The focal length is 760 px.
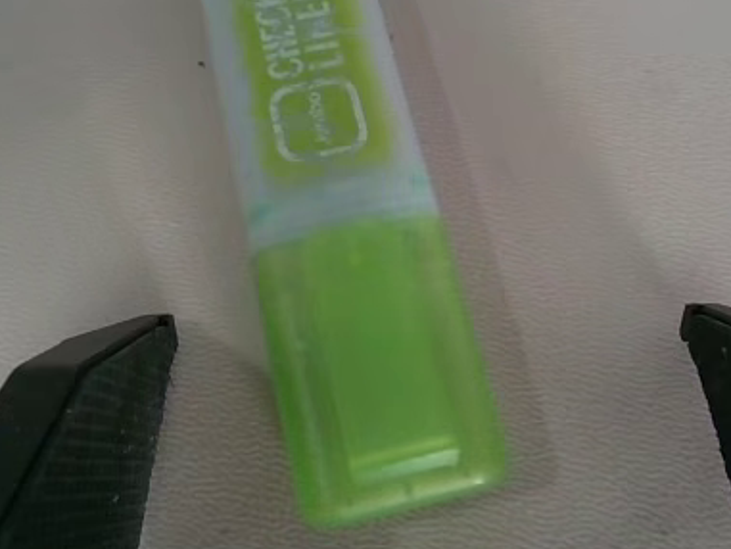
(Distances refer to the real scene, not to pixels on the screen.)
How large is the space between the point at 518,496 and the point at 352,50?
2.51 inches

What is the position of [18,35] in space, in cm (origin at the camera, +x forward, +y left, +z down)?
(12.7, 5.9, -4.0)

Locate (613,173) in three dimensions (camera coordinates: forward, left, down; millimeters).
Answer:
(116, -38, -16)

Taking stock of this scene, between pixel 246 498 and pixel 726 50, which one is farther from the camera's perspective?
pixel 726 50

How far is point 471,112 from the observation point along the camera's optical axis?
0.394 feet

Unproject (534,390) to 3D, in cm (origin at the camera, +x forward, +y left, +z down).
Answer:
(10.5, -2.3, 1.6)

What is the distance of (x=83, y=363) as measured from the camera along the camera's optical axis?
0.07 meters

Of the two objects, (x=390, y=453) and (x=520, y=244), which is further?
(x=520, y=244)

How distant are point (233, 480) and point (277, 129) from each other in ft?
0.15

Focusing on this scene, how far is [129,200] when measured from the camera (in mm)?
115

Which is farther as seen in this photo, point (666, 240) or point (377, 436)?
point (666, 240)

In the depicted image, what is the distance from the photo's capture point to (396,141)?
98 mm

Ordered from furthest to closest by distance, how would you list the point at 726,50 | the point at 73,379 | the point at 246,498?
the point at 726,50 → the point at 246,498 → the point at 73,379

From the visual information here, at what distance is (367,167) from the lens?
0.10 meters

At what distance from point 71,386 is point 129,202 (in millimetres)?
49

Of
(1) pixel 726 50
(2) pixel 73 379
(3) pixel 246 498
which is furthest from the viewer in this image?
(1) pixel 726 50

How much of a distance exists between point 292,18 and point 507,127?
38 mm

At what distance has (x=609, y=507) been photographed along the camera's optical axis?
3.91 inches

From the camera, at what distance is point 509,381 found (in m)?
0.10

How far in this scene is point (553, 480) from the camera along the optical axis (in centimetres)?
10.0

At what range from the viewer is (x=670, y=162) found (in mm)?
117
